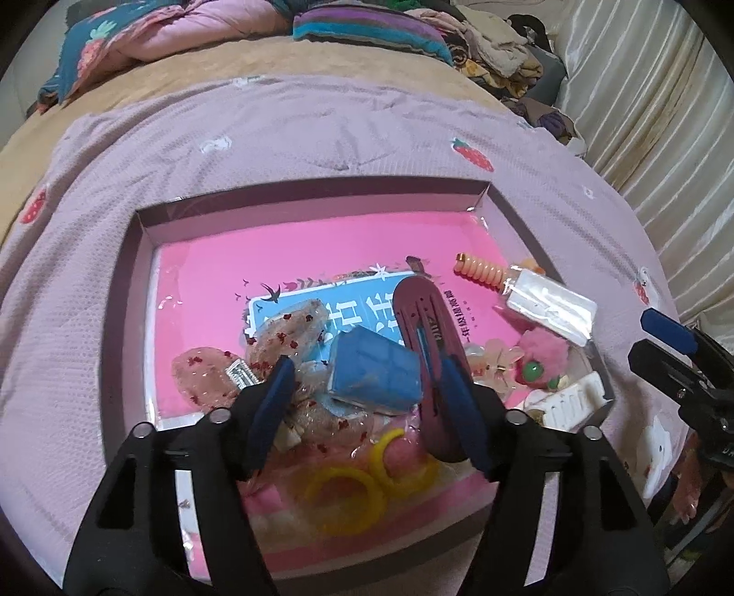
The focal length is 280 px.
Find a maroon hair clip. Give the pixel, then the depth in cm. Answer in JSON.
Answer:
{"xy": [427, 330], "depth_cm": 15.9}

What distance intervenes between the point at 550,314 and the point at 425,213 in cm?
13.6

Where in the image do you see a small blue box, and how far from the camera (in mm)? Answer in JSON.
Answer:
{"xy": [374, 372], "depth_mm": 128}

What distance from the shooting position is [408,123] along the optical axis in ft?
1.10

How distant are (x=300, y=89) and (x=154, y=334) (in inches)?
15.22

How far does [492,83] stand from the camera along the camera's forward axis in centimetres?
117.2

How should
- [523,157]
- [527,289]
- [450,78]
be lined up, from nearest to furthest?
[527,289] < [523,157] < [450,78]

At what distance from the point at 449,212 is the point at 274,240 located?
16.0 cm

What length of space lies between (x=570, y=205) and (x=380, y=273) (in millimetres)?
346

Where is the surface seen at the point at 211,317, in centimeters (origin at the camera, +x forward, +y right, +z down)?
(15.5, -9.6, 1.5)

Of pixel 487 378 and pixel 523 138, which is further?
pixel 523 138

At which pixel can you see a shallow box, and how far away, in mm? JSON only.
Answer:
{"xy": [147, 257], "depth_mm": 156}

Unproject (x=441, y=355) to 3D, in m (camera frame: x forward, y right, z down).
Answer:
(0.148, 0.040, 0.034)

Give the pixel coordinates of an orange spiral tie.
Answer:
(477, 271)

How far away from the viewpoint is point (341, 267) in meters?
0.19

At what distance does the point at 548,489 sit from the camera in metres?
0.13

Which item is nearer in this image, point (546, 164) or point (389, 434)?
point (389, 434)

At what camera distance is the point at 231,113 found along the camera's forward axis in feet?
0.88

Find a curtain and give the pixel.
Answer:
[665,115]

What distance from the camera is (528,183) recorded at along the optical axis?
1.062ft

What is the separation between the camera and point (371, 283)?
18.7 cm

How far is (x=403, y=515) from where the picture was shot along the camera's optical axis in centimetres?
11.3
